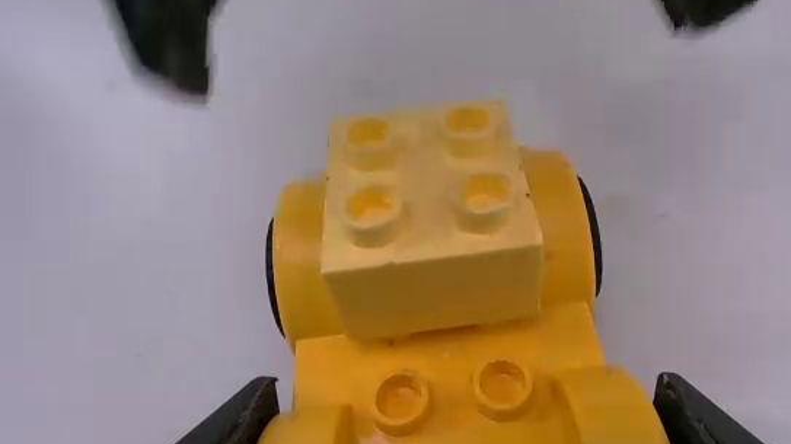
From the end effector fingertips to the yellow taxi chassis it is 0.011m.
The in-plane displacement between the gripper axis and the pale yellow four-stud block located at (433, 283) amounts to 0.006m to the left and 0.024m up.
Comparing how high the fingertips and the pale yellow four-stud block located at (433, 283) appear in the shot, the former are lower.
